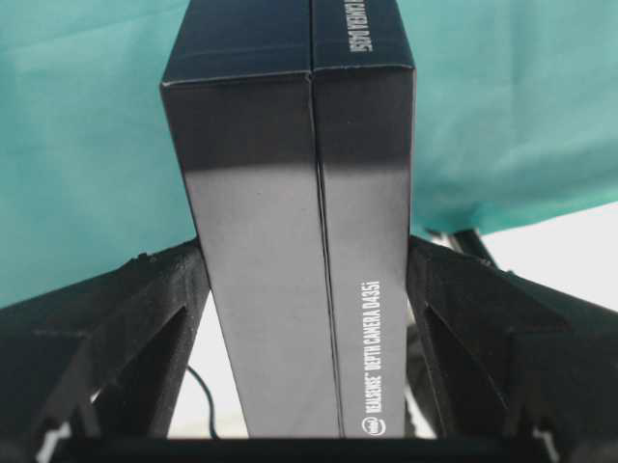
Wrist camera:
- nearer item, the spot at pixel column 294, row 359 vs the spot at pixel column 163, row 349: the spot at pixel column 163, row 349
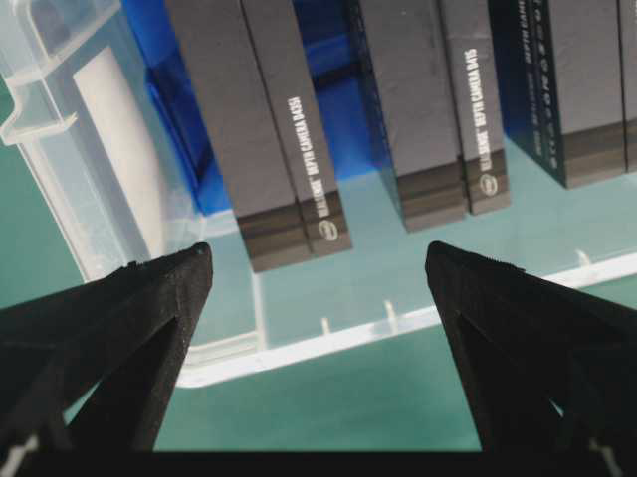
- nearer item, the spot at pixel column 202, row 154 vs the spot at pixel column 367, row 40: the spot at pixel column 367, row 40
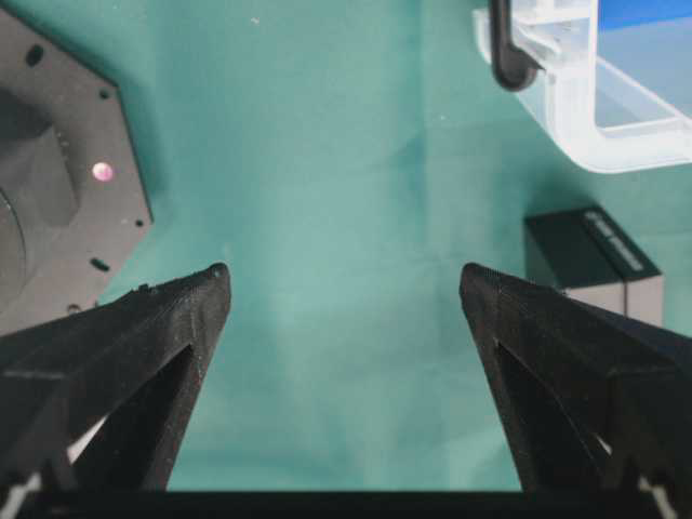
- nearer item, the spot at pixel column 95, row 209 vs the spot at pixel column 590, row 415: the spot at pixel column 590, row 415
